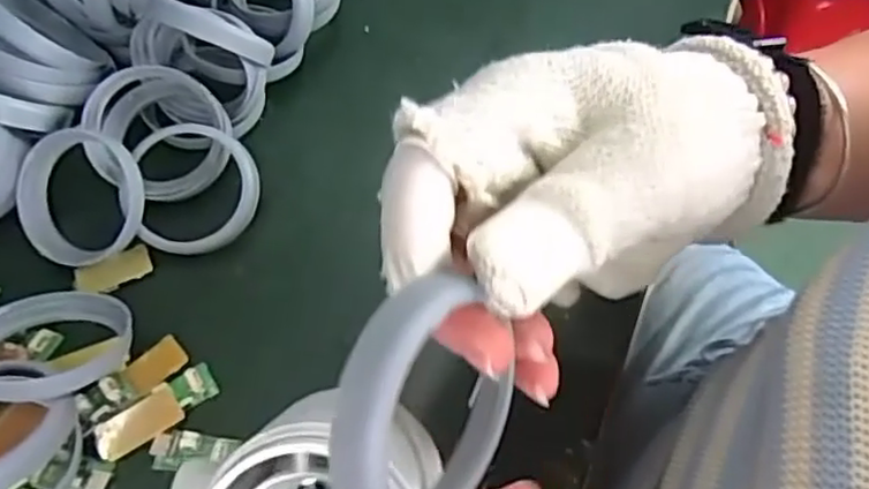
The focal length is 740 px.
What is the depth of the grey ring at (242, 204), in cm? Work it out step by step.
Endpoints: (199, 124), (199, 255)
Real size: about 5.9 cm
Size in the image = 255 - 124 = 131 px
Depth = focal length * real size / size in the image = 740 * 5.9 / 131 = 33.3 cm
